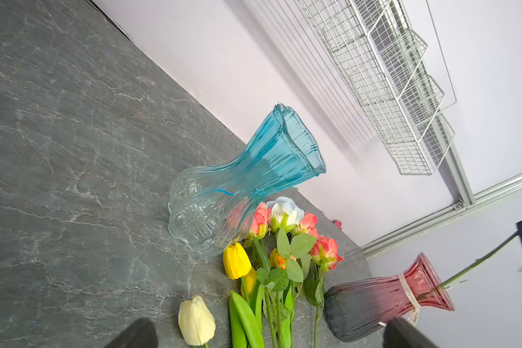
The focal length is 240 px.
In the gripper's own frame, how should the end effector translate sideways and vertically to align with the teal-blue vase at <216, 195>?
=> Move the gripper 5.5 centimeters to the left and 3.5 centimeters down.
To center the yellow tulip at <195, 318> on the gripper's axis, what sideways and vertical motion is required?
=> Aligning the claw with the yellow tulip at <195, 318> in the gripper frame takes 7.2 centimeters to the left and 12.9 centimeters down.
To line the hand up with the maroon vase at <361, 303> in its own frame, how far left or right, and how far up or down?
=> The alignment correction needed for the maroon vase at <361, 303> in gripper coordinates is 18.8 centimeters to the right and 30.4 centimeters down.
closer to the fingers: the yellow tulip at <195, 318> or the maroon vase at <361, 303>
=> Looks like the yellow tulip.
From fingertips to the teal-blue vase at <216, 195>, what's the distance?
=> I'd put it at 19.0 centimeters.
